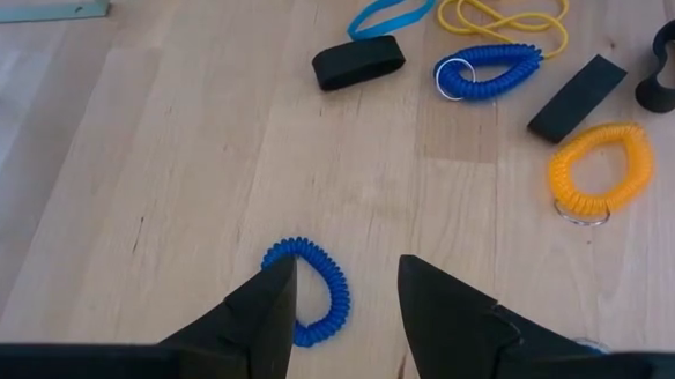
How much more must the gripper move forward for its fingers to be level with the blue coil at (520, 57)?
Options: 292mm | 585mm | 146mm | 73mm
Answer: 146mm
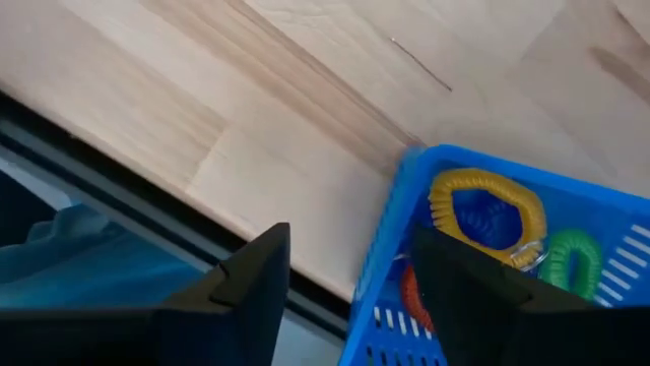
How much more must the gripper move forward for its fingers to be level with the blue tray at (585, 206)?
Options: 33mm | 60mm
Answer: 60mm
